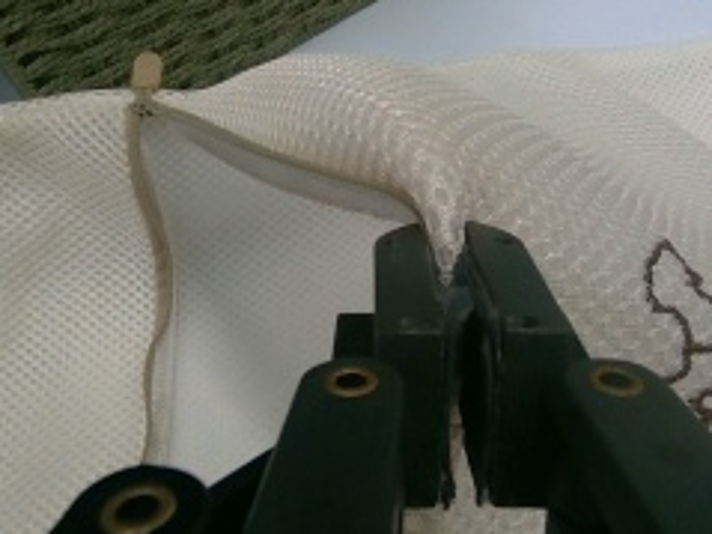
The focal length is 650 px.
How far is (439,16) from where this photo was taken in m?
0.36

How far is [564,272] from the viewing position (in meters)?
0.16

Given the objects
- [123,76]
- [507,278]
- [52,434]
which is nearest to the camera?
[507,278]

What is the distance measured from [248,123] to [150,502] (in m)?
0.13

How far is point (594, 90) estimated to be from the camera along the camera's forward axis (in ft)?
0.94

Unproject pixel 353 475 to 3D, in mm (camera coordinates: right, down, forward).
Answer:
(0, 19, 61)

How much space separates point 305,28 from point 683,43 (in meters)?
0.20

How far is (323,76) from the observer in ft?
0.56

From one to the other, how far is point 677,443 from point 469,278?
0.150 feet

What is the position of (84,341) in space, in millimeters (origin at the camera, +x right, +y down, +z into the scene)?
(-102, 28, 252)

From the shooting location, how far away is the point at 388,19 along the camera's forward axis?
1.194 feet

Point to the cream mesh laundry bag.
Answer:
[594, 165]

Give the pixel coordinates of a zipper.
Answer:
(165, 261)

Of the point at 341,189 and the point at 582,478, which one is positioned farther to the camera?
the point at 341,189

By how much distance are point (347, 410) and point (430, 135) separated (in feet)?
0.33

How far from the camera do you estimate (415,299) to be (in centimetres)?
9.1

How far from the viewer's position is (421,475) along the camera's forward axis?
0.08 metres

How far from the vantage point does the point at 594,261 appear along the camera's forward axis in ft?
0.54

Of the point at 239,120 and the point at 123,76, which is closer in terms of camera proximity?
the point at 239,120
